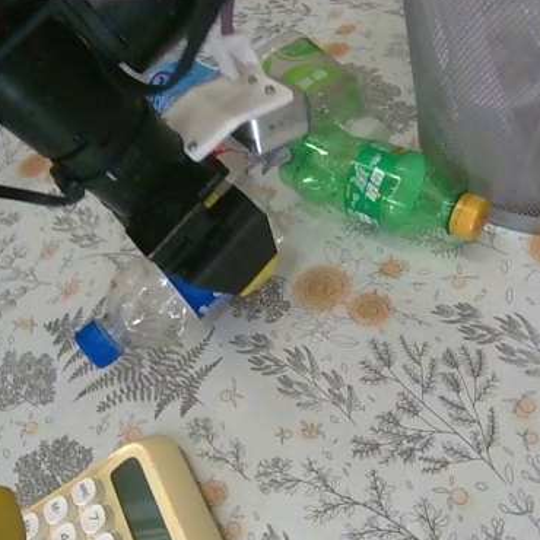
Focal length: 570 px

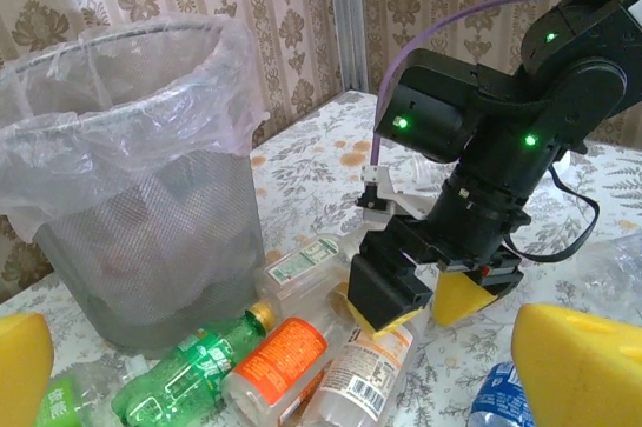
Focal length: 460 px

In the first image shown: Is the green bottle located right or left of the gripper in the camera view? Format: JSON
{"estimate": "right"}

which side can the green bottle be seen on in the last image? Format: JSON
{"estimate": "left"}

